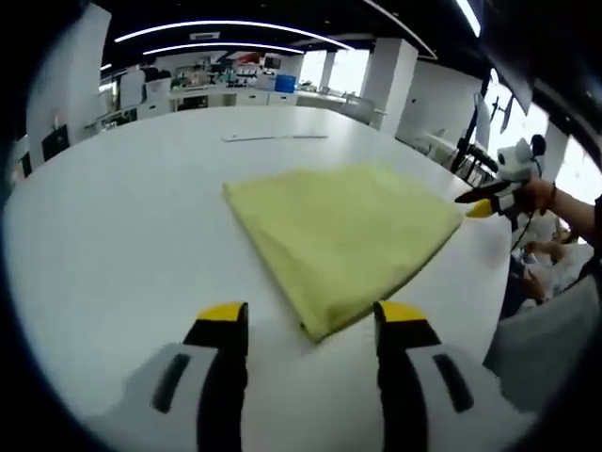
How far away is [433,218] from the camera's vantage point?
0.295 metres

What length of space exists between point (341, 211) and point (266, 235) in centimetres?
10.8

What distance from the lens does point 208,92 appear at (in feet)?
5.682

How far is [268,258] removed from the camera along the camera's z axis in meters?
0.179

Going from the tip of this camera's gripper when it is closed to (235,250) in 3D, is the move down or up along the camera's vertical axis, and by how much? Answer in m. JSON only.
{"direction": "up", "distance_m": 0.022}

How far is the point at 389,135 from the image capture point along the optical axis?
161.74 inches

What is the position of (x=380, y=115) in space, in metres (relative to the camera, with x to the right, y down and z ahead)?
(1.443, -2.160, 3.463)

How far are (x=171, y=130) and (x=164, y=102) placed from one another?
174.5 centimetres

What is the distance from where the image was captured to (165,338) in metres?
0.098

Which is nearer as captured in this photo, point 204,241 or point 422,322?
point 422,322

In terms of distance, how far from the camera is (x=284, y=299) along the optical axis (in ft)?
0.498

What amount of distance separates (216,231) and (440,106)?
5403mm

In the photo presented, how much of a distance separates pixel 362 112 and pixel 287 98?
3.611 feet

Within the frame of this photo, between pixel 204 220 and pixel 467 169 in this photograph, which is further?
pixel 467 169

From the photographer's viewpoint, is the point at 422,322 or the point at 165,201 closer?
the point at 422,322

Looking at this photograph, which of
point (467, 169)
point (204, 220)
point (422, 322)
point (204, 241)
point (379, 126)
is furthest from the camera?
point (379, 126)

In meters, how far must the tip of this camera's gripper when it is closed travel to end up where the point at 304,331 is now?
0.033

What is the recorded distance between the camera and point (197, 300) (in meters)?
0.132

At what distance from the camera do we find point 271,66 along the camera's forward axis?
388.8cm

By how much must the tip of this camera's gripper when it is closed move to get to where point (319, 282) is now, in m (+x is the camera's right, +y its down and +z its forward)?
(0.011, 0.003, 0.041)

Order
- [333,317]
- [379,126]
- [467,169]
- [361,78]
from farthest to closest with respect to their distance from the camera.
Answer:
[361,78], [379,126], [467,169], [333,317]

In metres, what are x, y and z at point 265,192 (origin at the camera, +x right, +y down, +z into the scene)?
(-0.059, -0.038, 0.259)

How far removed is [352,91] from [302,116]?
5249mm

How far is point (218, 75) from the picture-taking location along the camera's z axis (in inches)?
157.22

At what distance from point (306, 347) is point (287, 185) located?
21.8cm

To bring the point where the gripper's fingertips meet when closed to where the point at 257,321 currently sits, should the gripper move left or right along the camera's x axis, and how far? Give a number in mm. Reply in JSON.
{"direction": "left", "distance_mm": 37}

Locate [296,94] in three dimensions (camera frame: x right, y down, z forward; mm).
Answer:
(-169, -1638, 2196)
